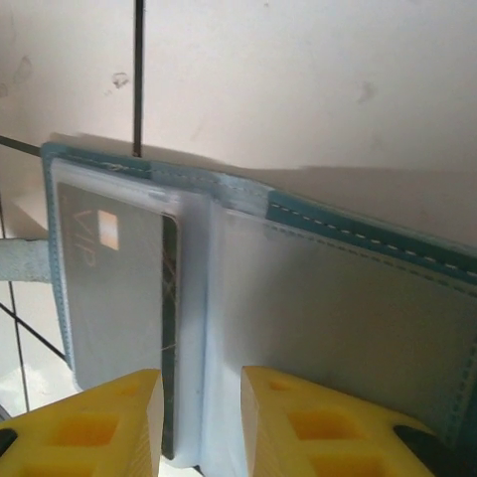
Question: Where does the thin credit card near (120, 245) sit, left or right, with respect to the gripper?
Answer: Left.

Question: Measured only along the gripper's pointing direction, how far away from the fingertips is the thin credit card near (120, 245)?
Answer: About 3 centimeters.

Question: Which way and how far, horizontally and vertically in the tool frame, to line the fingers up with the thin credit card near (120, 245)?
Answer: 2 centimeters left, 2 centimeters up.

